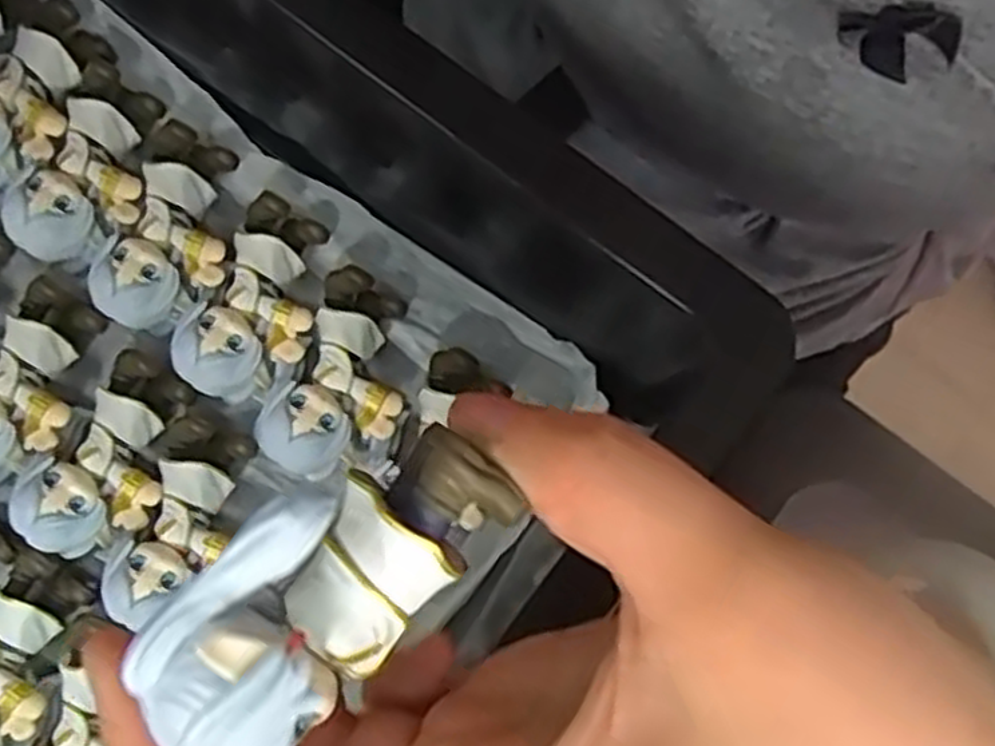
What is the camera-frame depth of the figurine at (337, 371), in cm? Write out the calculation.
Opposite edges: (374, 278), (279, 471)
True size parallel to the image plane ≈ 6.5 cm
Size in pixels = sqrt((374 - 279)^2 + (471 - 278)^2) = 215 px
Focal length ≈ 940 px
Distance from the camera = focal length * true size / size in pixels = 940 * 6.5 / 215 = 28.4 cm
